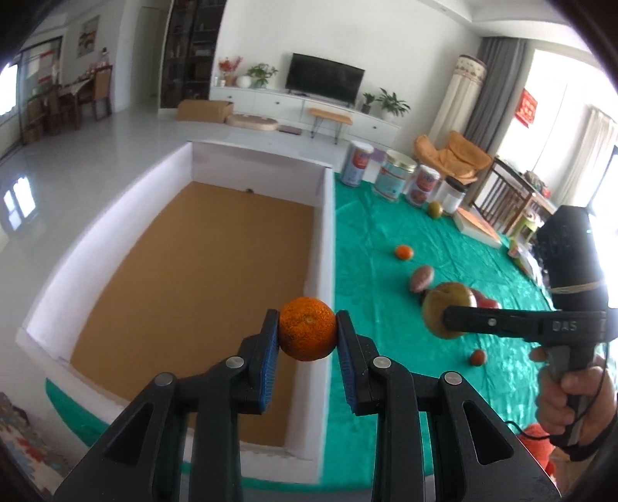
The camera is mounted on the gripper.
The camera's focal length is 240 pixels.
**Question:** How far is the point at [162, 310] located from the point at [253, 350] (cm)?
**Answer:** It comes to 23.5 cm.

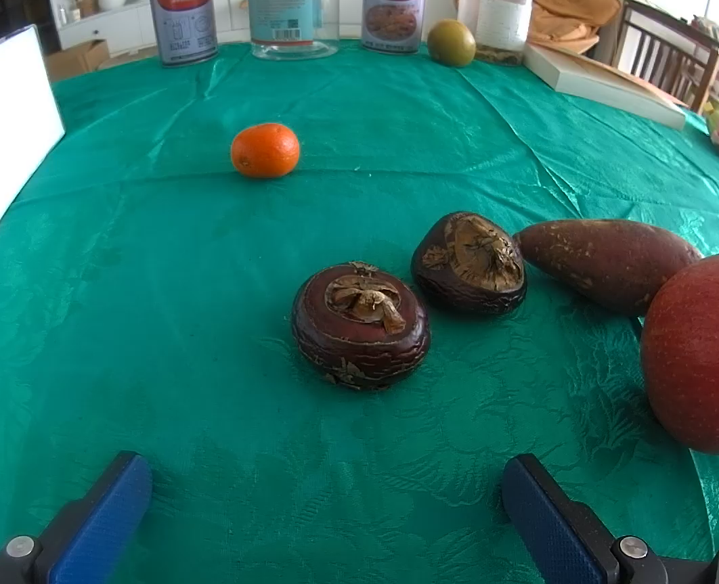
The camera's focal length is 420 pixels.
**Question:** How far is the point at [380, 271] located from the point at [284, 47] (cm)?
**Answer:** It comes to 32.0 cm.

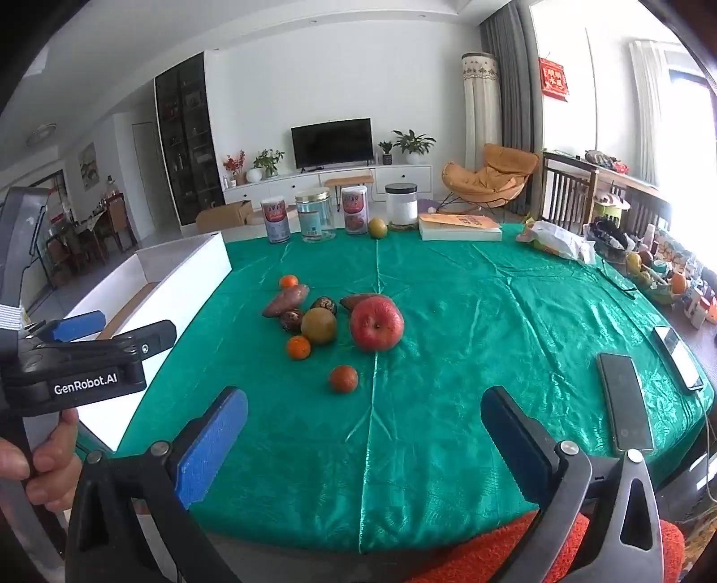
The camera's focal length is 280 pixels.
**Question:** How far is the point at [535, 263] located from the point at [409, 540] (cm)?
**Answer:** It comes to 55.1 cm.

